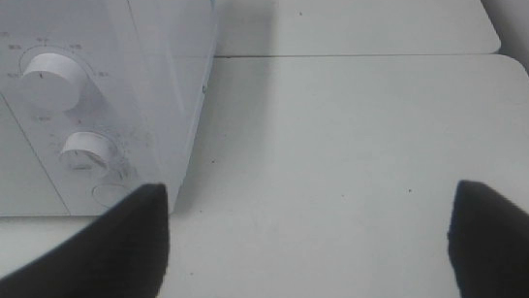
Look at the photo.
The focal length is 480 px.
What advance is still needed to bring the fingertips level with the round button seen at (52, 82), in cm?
~19.4 centimeters
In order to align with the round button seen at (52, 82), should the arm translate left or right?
left
